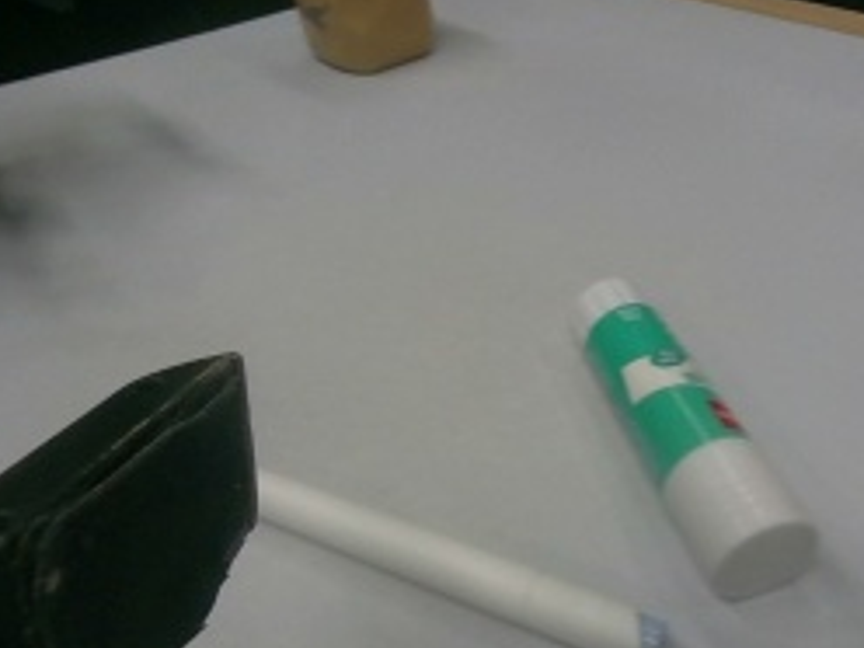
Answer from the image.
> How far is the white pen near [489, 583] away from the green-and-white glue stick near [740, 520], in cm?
5.5
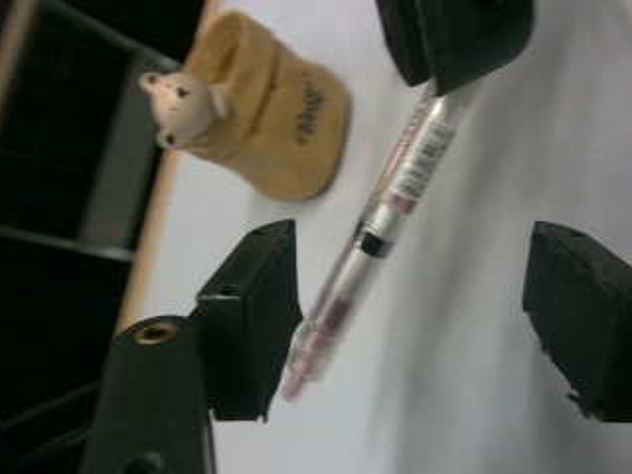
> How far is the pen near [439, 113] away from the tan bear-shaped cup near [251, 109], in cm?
13.1
